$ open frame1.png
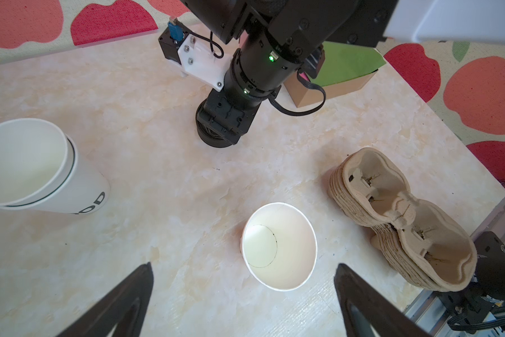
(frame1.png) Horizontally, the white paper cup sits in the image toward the left.
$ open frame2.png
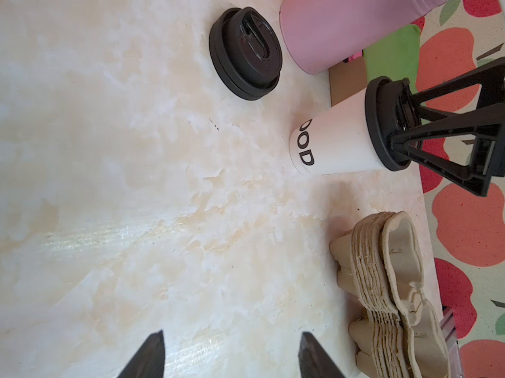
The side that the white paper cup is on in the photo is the right.
